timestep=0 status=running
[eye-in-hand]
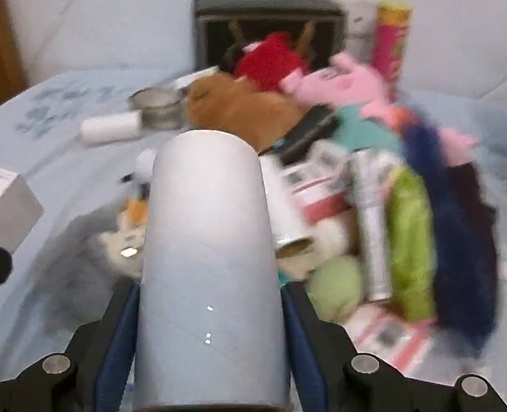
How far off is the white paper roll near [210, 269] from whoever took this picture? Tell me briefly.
Depth: 104 mm.

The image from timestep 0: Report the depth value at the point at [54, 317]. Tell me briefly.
Estimated at 339 mm.

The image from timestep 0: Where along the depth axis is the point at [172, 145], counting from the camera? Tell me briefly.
137 mm.

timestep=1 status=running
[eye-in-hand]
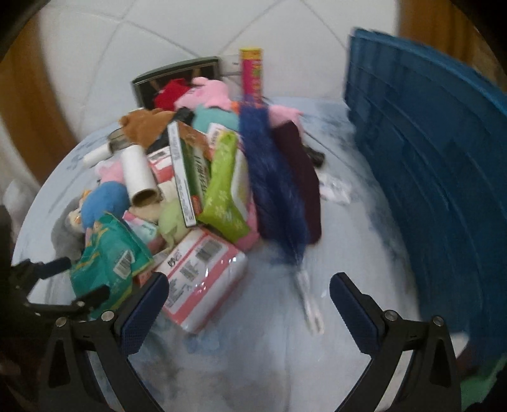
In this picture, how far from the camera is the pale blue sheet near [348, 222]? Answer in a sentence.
Its depth is about 298 mm.

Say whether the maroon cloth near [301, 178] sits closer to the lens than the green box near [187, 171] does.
nope

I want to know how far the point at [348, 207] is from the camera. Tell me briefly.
Approximately 317 mm.

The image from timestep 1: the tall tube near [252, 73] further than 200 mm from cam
yep

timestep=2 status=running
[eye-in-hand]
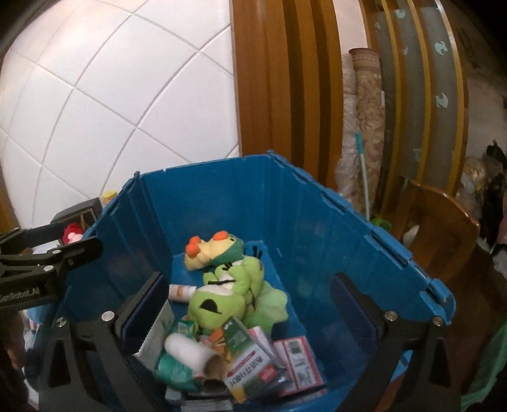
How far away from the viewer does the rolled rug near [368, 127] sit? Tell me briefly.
Estimated at 797 mm.

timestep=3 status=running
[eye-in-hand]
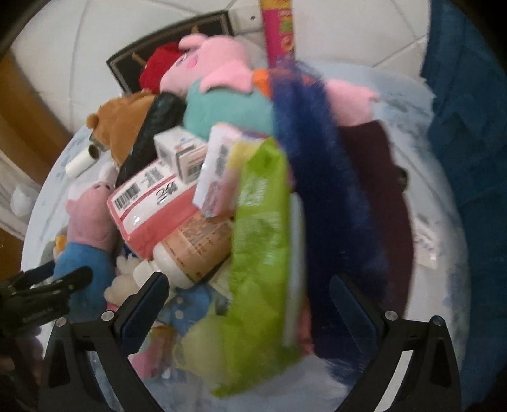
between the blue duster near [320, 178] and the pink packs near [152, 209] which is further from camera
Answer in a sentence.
The pink packs are the farther one.

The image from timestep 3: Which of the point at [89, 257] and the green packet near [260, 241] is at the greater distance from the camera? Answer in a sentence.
The point at [89, 257] lies farther out.

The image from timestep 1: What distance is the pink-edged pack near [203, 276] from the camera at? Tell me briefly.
Estimated at 209 mm.

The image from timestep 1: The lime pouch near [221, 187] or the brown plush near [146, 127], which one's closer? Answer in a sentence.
It's the lime pouch.

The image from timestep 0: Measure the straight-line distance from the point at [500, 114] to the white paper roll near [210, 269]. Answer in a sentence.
They're about 898 mm apart.

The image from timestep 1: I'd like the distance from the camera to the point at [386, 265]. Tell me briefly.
About 249 mm.

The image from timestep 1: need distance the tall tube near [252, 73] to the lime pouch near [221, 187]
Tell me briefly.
Roughly 472 mm in a straight line.

